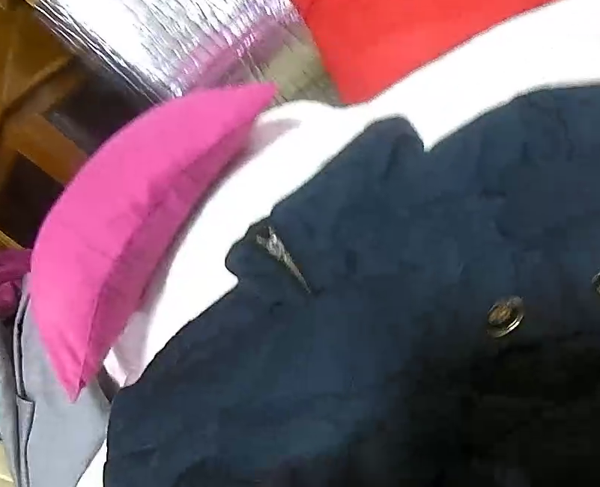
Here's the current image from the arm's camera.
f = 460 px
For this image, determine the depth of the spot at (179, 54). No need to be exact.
about 86 centimetres
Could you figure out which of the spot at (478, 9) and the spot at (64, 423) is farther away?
the spot at (64, 423)
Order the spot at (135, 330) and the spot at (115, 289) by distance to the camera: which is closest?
the spot at (115, 289)
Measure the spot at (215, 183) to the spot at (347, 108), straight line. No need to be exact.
about 19 centimetres
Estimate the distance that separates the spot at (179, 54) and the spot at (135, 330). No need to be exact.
about 57 centimetres
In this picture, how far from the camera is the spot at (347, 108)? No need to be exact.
about 56 centimetres
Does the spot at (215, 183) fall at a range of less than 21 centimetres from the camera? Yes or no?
no
